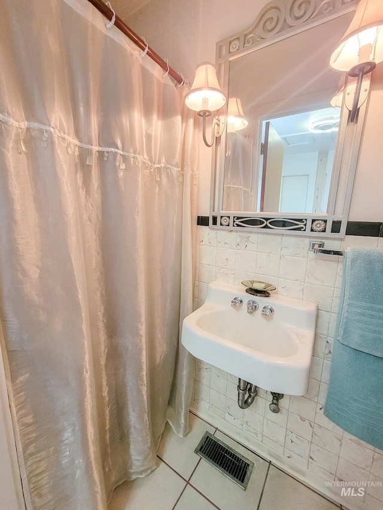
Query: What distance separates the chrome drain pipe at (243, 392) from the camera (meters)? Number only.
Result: 0.974
